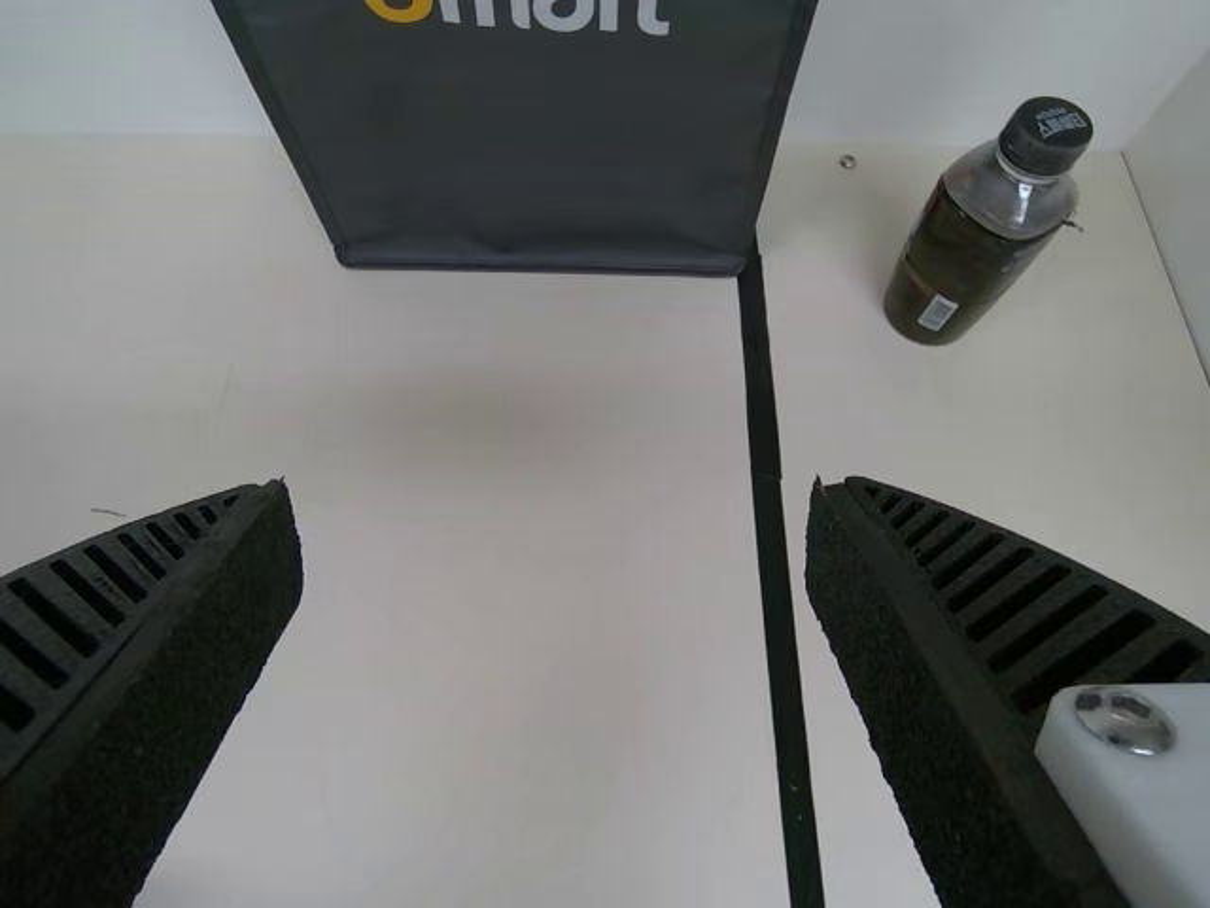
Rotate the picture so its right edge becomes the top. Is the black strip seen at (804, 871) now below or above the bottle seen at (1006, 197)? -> below
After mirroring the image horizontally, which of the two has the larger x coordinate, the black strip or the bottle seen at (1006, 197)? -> the black strip
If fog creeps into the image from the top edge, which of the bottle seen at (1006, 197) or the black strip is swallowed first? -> the bottle
